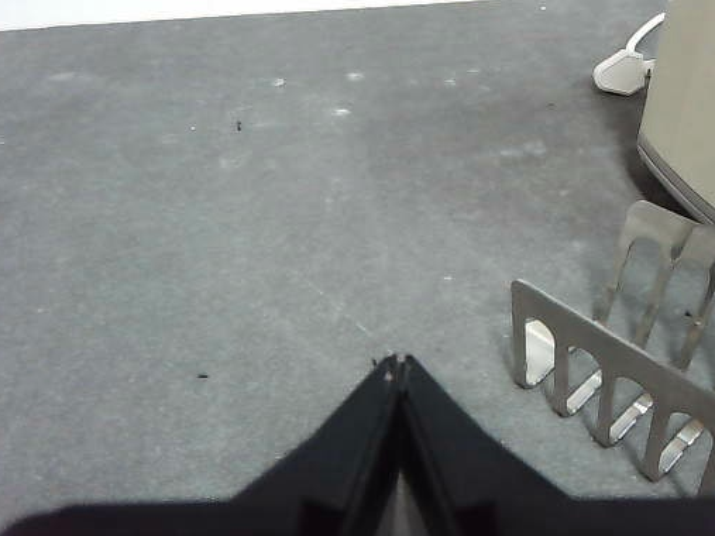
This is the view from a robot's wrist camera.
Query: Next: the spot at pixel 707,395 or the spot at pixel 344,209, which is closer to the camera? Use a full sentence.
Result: Of the spot at pixel 707,395 and the spot at pixel 344,209, the camera is closer to the spot at pixel 707,395.
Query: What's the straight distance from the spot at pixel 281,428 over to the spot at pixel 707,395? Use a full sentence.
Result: The vector from the spot at pixel 281,428 to the spot at pixel 707,395 has a length of 14.9 cm.
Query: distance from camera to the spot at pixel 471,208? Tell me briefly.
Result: The depth of the spot at pixel 471,208 is 36.4 cm.
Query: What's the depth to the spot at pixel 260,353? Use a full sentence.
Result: In this image, the depth of the spot at pixel 260,353 is roughly 28.1 cm.
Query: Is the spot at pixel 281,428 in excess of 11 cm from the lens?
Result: Yes
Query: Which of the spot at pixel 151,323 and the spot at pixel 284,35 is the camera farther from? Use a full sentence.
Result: When the spot at pixel 151,323 and the spot at pixel 284,35 are compared by camera distance, the farther is the spot at pixel 284,35.
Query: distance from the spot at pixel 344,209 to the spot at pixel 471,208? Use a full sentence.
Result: Going straight from the spot at pixel 344,209 to the spot at pixel 471,208 covers 7.3 cm.
